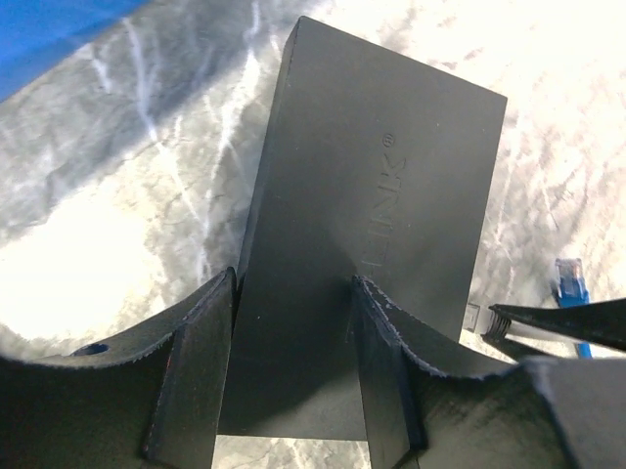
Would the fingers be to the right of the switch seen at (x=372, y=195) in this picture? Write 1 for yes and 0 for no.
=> 0
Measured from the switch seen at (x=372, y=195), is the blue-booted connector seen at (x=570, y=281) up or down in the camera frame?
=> down
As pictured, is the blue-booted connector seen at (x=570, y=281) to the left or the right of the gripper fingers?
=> right
